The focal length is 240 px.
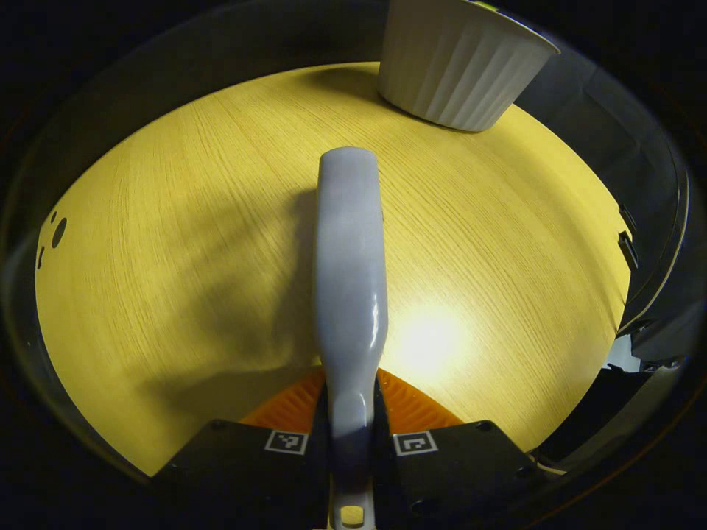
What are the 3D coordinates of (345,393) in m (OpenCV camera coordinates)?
(-0.004, 0.071, 0.099)

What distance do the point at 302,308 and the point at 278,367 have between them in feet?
0.179

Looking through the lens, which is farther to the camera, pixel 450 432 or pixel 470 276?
pixel 470 276

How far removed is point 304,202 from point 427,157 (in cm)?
15.3

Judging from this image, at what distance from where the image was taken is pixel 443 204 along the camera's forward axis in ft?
0.707

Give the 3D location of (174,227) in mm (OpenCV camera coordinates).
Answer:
(-171, -42, 174)

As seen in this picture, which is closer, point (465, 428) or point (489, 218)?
point (465, 428)

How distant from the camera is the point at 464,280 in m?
0.192

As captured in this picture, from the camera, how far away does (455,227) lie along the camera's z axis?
208mm

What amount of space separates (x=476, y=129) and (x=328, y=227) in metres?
0.312

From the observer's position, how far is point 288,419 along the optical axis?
0.282 feet

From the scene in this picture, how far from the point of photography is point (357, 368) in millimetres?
102

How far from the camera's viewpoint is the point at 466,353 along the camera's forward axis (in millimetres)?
171

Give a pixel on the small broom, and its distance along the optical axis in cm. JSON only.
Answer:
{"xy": [350, 280], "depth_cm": 11.0}

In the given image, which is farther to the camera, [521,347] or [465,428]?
[521,347]

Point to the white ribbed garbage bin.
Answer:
[459, 67]

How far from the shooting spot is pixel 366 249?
116 mm

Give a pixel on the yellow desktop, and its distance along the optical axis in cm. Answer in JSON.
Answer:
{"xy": [177, 220], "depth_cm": 17.7}

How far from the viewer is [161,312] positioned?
14.9cm

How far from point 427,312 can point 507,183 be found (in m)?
0.225
